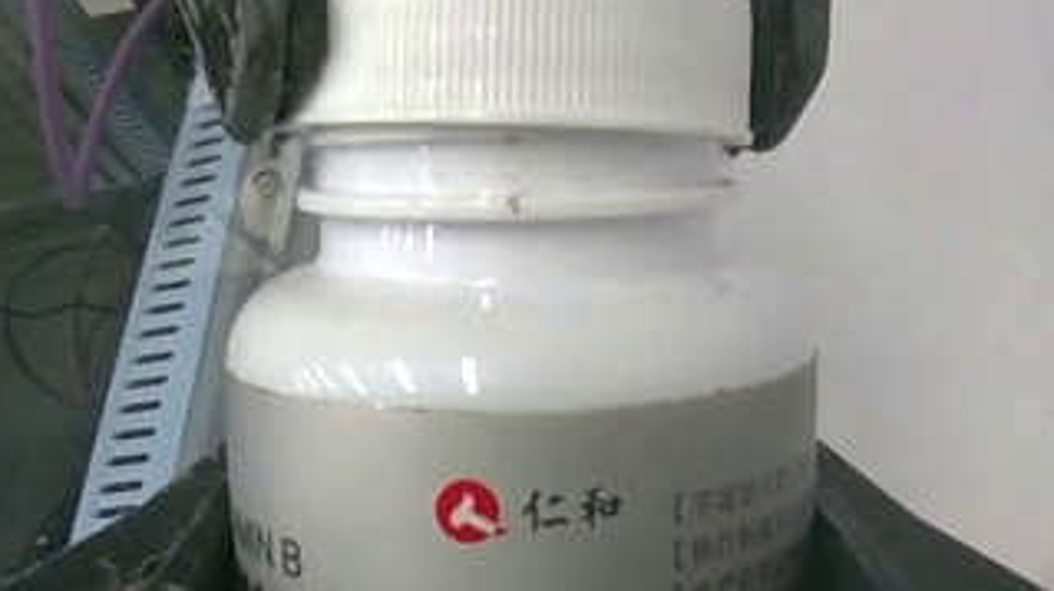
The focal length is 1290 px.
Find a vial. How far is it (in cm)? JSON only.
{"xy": [527, 417], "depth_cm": 9.1}
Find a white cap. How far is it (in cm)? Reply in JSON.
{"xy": [431, 37], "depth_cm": 9.4}
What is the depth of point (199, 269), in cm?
52.3
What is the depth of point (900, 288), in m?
0.42
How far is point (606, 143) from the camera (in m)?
0.10
